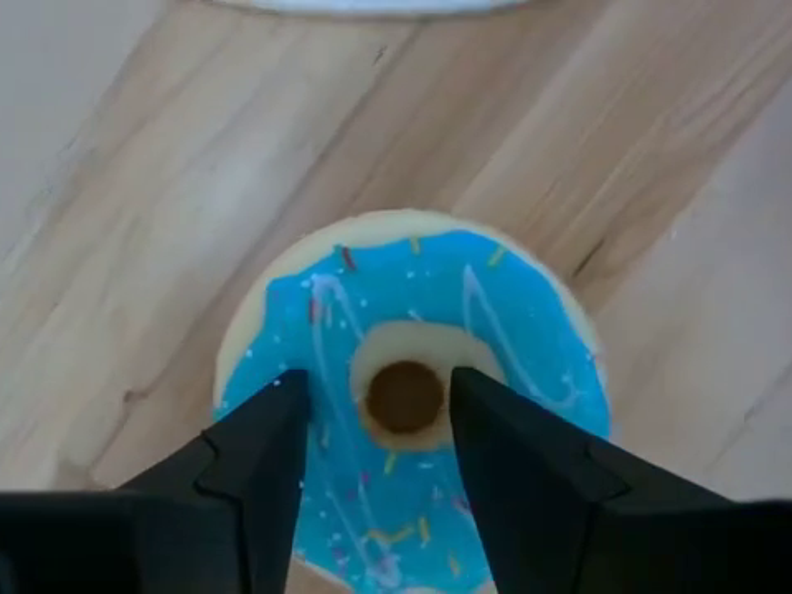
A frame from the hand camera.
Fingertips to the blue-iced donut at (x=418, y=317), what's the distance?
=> 19 millimetres
